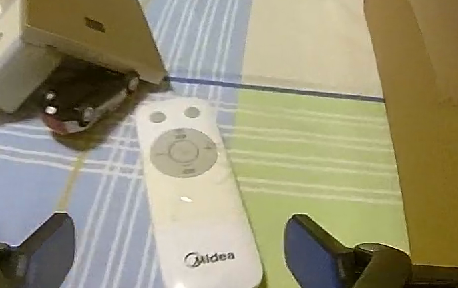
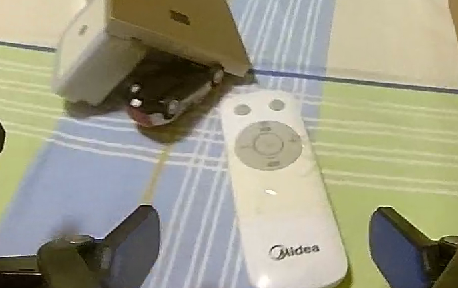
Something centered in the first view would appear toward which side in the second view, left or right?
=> Right.
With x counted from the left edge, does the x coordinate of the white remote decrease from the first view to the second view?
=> No.
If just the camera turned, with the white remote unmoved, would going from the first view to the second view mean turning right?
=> No.
